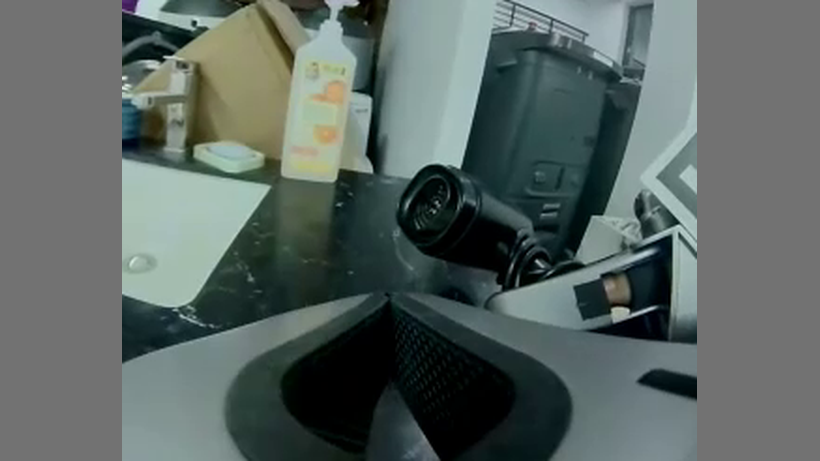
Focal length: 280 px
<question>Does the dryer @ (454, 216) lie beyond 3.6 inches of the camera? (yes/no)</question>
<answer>yes</answer>
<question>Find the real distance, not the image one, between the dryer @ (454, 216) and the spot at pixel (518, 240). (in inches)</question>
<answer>2.5</answer>
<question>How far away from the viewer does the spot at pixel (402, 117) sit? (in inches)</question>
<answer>48.9</answer>
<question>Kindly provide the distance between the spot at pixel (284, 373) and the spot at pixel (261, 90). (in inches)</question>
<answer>20.1</answer>
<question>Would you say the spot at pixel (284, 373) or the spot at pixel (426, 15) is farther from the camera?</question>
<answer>spot at pixel (426, 15)</answer>
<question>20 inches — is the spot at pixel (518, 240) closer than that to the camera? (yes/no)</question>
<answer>yes</answer>
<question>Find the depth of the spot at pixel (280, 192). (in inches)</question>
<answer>15.4</answer>
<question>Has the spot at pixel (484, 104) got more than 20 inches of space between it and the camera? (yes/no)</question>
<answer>yes</answer>
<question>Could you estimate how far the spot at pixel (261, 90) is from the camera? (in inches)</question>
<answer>16.7</answer>
